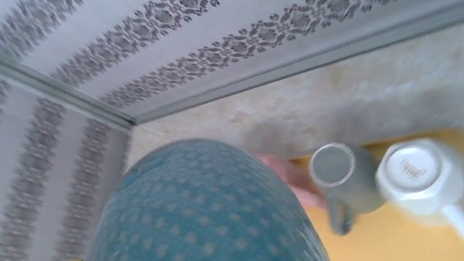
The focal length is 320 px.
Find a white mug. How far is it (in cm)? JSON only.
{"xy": [420, 171], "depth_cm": 30.0}
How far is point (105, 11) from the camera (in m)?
0.54
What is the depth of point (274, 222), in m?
0.08
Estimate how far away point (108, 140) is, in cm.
90.8
